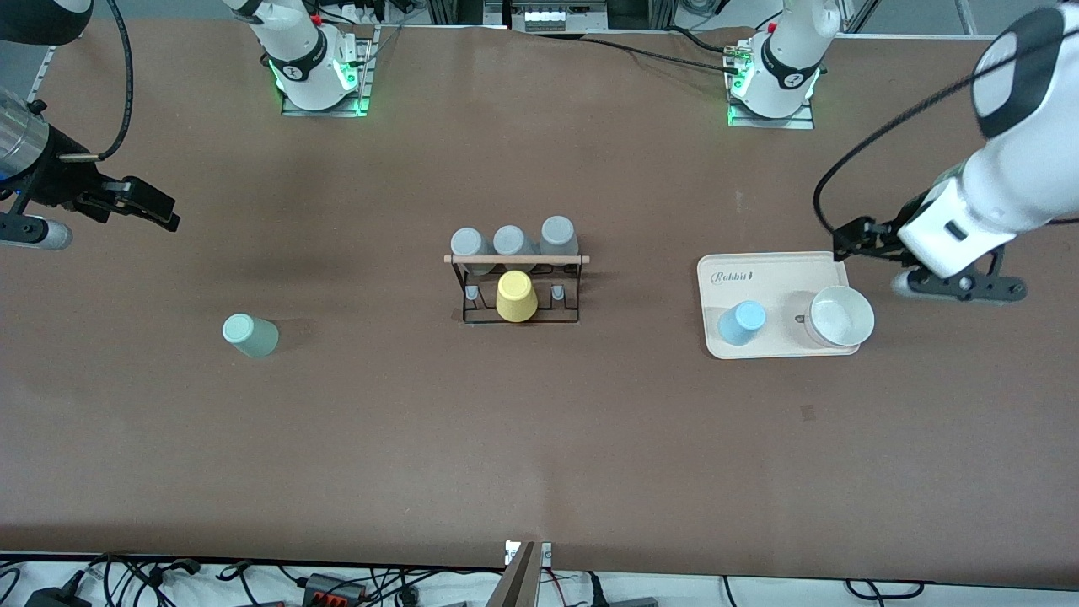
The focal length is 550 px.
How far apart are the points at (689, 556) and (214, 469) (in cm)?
87.7
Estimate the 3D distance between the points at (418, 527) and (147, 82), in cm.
120.2
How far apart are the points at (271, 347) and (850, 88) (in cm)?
140.5
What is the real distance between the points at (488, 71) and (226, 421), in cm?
94.1
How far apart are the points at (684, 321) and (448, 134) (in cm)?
66.9
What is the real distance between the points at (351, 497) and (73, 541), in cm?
48.6
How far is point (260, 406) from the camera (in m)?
1.051
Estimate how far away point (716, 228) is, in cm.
117.3
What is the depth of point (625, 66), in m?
1.302
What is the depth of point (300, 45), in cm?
111.6
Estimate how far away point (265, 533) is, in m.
0.979
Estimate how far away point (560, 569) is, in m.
0.952
